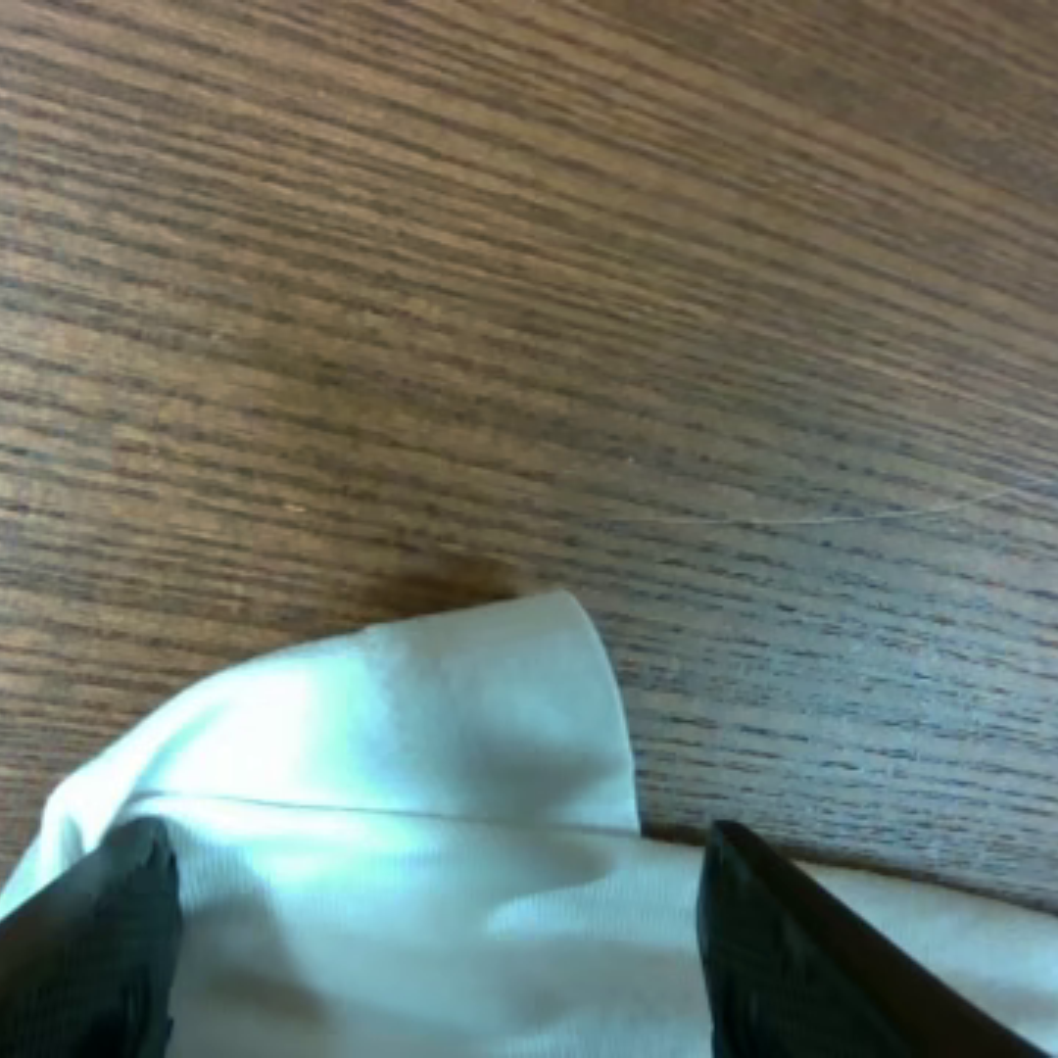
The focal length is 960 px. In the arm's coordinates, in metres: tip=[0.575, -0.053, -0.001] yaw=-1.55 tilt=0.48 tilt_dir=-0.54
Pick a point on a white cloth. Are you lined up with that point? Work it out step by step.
White cloth: pixel (436, 900)
Going straight down, the gripper lands at: (413, 836)
Gap right in the picture ≈ 0.003 m
Gap up in the picture ≈ -0.007 m
Picture right, in the arm's axes = (cos(yaw), sin(yaw)) = (cos(-1.55), sin(-1.55)) = (0.021, -1.000)
Picture up, in the arm's axes = (-sin(yaw), cos(yaw)) = (1.000, 0.021)
Move = gap right * picture right + gap up * picture up = 0.003 * (0.021, -1.000) + (-0.007) * (1.000, 0.021) = (-0.007, -0.003) m
New position = tip + move = (0.575, -0.053) + (-0.007, -0.003) = (0.568, -0.056) m
Distance to move = sqrt((-0.007)^2 + (-0.003)^2) = 0.008 m
Lined up (within 0.02 m)? 0.008 < 0.02, so yes
